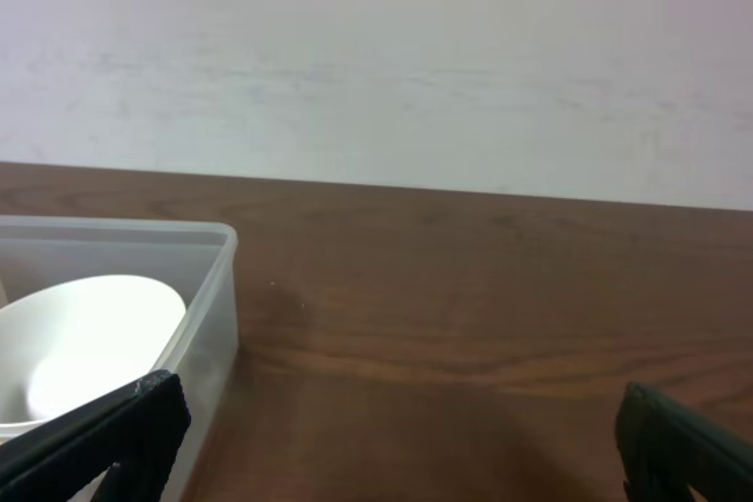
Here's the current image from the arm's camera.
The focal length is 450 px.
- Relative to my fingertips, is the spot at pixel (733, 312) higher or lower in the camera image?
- higher
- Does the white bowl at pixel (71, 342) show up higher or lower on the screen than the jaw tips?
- higher
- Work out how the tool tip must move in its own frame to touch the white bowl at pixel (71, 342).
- left: 20.0 centimetres, down: 9.6 centimetres, forward: 15.4 centimetres
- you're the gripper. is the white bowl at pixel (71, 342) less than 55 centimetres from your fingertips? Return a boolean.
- true
